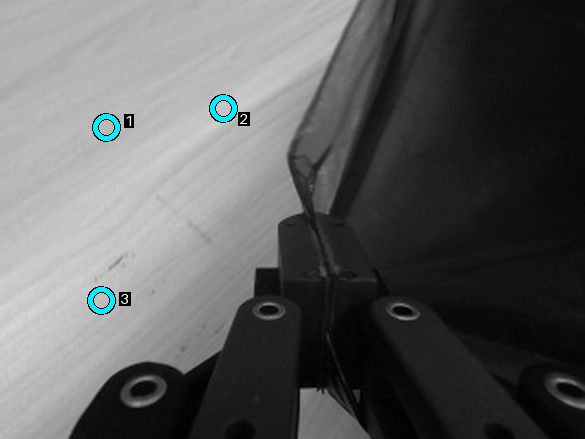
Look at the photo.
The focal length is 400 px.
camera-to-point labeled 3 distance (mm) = 197
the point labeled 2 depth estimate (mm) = 278
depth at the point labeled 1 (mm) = 252
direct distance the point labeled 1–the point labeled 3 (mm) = 118
